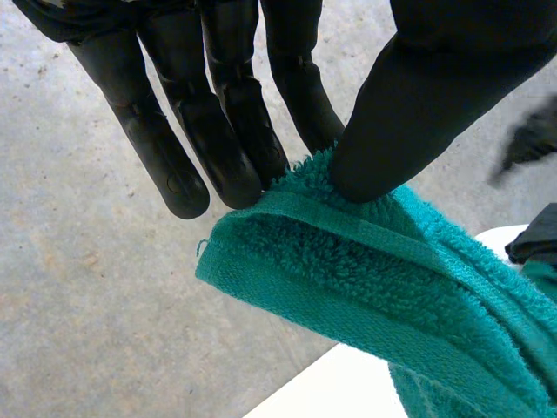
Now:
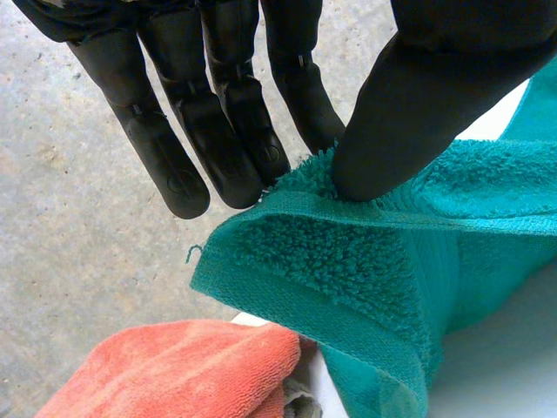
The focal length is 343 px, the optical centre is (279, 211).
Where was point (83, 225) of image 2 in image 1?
[105, 325]
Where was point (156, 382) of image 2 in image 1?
out of view
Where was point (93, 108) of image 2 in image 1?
[137, 223]
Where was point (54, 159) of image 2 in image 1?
[94, 264]
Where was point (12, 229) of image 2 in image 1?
[43, 322]
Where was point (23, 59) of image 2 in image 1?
[91, 177]
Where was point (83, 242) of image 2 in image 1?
[101, 341]
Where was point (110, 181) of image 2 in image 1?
[137, 288]
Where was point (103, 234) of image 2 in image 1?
[120, 336]
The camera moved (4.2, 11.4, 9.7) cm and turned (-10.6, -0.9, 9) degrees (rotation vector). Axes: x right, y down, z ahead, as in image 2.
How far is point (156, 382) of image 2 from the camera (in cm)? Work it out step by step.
Match in image 1: out of view, so can't triangulate
Depth ≈ 26.7 cm
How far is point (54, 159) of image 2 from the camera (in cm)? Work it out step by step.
Match in image 1: (94, 264)
Lens distortion: small
With the camera's turn undone = (94, 264) rotated by (10.6, 0.9, -9) degrees = (110, 227)
Parallax in y = 227 − 159 = 68 px
Pixels from centre = 227 − 211 = 16 px
Depth = (focal length × move down − pixels from centre × move ahead) / parallax = (343 × 11.4 − 16 × 9.7) / 68 = (3910.2 − 155.2) / 68 = 3755 / 68 = 55.2 cm
